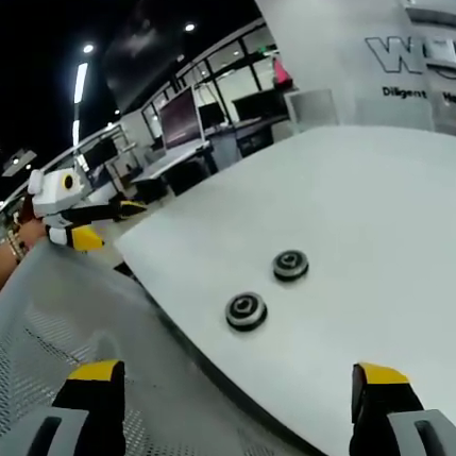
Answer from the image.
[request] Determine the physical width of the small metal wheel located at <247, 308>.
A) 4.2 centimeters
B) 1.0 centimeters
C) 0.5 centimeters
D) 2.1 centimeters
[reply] A)
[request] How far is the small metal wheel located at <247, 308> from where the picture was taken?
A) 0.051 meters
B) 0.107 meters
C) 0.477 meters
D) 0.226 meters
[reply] D)
